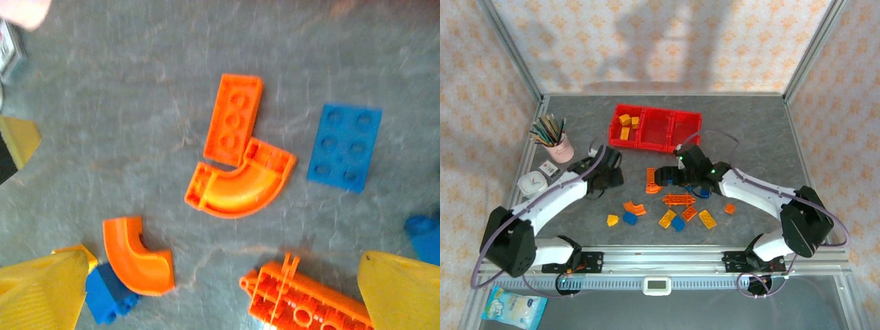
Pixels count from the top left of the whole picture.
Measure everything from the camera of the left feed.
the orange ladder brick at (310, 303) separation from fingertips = 9.9 cm
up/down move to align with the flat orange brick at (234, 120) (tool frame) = up 1.3 cm
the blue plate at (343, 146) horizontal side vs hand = right
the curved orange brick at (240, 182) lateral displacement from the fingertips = right 1.3 cm
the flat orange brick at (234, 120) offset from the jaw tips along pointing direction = 12.7 cm
